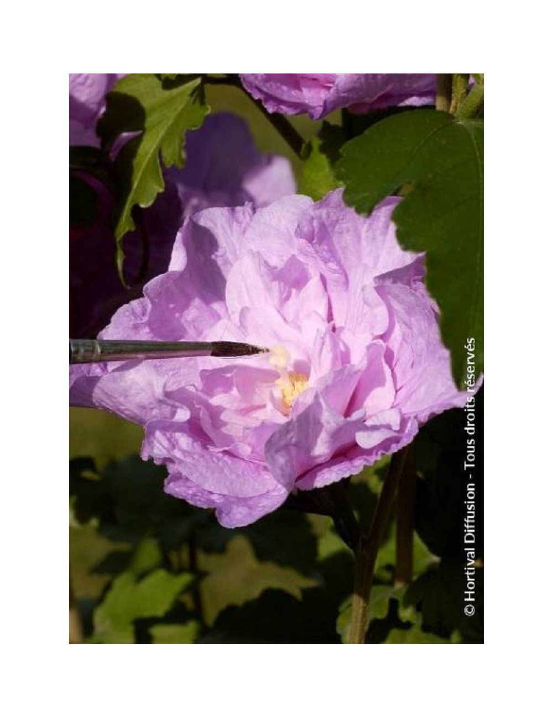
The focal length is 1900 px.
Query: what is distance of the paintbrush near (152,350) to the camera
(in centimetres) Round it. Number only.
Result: 41
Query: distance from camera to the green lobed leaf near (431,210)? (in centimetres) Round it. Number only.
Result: 39
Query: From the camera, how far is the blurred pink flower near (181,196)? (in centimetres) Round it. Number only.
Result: 45
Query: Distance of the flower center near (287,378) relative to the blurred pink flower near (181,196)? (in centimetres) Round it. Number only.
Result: 6
